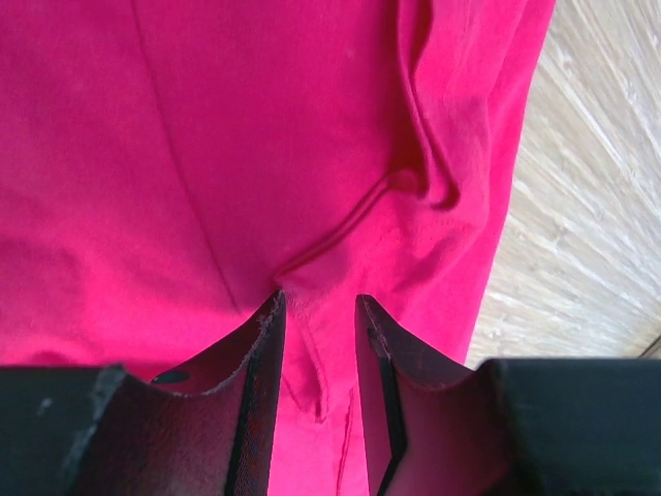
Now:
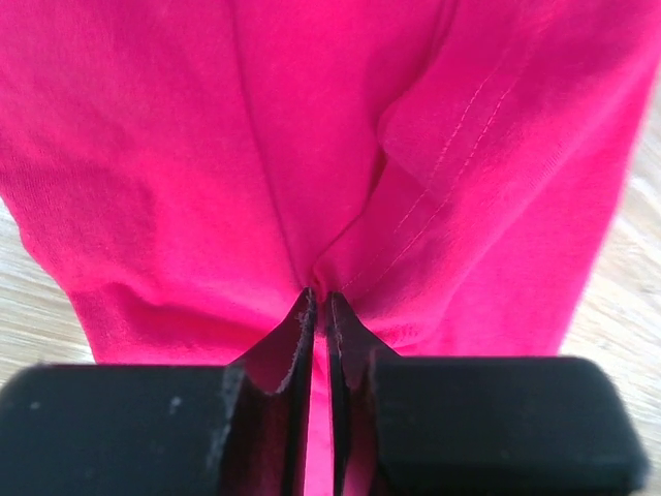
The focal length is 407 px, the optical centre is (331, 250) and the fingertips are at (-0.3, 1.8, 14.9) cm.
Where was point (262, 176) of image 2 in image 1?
[201, 233]
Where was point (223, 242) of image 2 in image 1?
[162, 296]
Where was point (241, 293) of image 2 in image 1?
[180, 340]
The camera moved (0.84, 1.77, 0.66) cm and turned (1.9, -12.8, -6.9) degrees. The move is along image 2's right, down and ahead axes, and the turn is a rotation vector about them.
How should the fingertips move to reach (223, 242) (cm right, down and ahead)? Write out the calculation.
In image 1: (162, 296)
Lens distortion: small
Corrected for the turn = (162, 296) rotated by (-1.9, 12.8, 6.9) degrees = (256, 292)
Disparity in y = 292 - 242 = 50 px
Pixels from centre = 292 - 250 = 42 px
Depth = (focal length * move down - pixels from centre * move ahead) / disparity = (407 * 1.77 - 42 * 0.66) / 50 = (720.39 - 27.72) / 50 = 692.67 / 50 = 13.9 cm
Right of the camera = (x - centre x) * depth / focal length = (223 - 331) * 13.9 / 407 = -3.7 cm
Down from the camera = (y - centre y) * depth / focal length = (242 - 250) * 13.9 / 407 = -0.3 cm
Offset = (right, down, depth) - fingertips = (-3.7, -0.3, 13.9) - (-0.3, 1.8, 14.9) = (-3.4, -2.1, -1.0) cm
Between the fingers? no
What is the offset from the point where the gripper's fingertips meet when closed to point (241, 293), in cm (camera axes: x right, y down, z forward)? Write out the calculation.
In image 1: (180, 340)
Lens distortion: small
Corrected for the turn = (180, 340) rotated by (-1.9, 12.8, 6.9) degrees = (266, 336)
Disparity in y = 336 - 293 = 43 px
Pixels from centre = 336 - 250 = 86 px
Depth = (focal length * move down - pixels from centre * move ahead) / disparity = (407 * 1.77 - 86 * 0.66) / 43 = (720.39 - 56.76) / 43 = 663.63 / 43 = 15.4 cm
Right of the camera = (x - centre x) * depth / focal length = (241 - 331) * 15.4 / 407 = -3.4 cm
Down from the camera = (y - centre y) * depth / focal length = (293 - 250) * 15.4 / 407 = 1.6 cm
Offset = (right, down, depth) - fingertips = (-3.4, 1.6, 15.4) - (-0.3, 1.8, 14.9) = (-3.1, -0.2, 0.5) cm
Between the fingers? maybe
